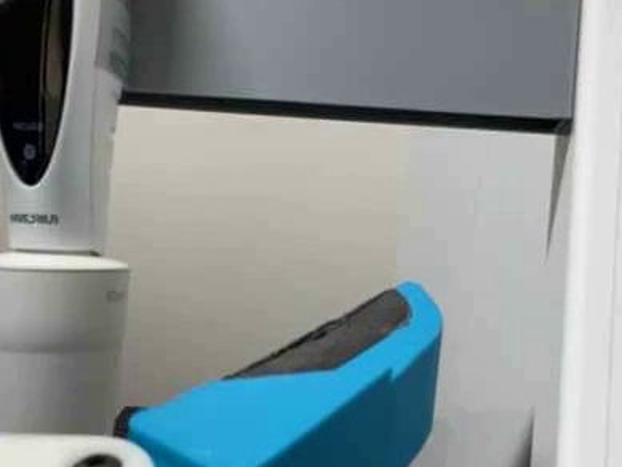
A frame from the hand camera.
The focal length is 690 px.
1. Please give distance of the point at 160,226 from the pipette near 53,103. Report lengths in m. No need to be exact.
0.70 m
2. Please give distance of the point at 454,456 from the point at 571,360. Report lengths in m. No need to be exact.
0.20 m
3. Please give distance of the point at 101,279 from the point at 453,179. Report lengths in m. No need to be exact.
0.25 m
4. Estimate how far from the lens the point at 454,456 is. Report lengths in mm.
354 mm
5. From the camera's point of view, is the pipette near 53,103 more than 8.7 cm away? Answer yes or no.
Yes
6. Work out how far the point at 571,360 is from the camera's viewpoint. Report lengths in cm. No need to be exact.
17 cm
